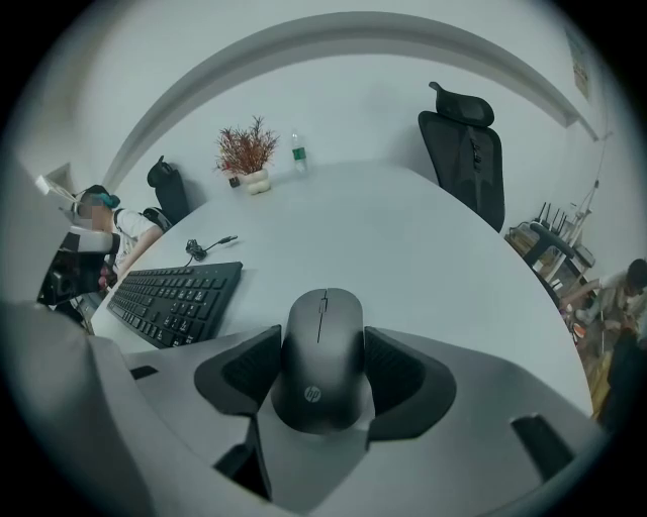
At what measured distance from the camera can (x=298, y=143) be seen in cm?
67.1

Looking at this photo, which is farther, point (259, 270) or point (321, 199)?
point (321, 199)

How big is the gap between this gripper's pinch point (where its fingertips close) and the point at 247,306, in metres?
0.09

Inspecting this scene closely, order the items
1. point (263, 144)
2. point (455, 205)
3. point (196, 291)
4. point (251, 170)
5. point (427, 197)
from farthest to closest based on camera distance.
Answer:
point (251, 170)
point (263, 144)
point (427, 197)
point (455, 205)
point (196, 291)

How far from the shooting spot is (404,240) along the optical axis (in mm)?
188

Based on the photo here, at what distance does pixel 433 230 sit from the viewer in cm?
19.6

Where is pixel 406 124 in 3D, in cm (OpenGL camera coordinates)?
(40.6, 65.9, -56.7)

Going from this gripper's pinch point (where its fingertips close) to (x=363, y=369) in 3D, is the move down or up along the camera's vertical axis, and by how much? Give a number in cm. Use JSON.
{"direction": "down", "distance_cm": 2.3}

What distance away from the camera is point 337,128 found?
62.6 cm

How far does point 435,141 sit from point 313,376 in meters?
0.68

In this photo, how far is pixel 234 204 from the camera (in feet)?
1.59

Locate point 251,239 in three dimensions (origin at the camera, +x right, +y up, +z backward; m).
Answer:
(-0.132, 0.029, -0.254)

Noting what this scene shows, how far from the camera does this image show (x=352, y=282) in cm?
15.2

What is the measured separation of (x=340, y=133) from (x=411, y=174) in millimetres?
448

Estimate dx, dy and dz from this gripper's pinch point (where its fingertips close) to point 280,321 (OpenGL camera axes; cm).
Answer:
(-3.4, -0.7, -2.4)

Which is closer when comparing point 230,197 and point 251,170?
point 251,170

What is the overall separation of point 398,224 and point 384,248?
6.7cm

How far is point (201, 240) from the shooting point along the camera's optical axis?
0.992ft

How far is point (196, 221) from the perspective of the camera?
0.44 m

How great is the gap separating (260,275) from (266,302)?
1.78 inches

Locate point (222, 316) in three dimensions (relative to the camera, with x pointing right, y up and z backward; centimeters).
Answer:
(-11.0, -6.5, -13.9)

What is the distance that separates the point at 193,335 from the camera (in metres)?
0.11

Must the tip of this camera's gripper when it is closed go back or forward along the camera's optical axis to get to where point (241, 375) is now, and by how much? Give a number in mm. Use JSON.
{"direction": "back", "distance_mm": 53}

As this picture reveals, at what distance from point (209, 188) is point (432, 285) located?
1256mm

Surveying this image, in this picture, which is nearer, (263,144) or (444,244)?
(444,244)

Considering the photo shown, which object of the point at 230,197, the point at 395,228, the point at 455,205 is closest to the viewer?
the point at 395,228

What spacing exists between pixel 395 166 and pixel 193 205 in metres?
1.37
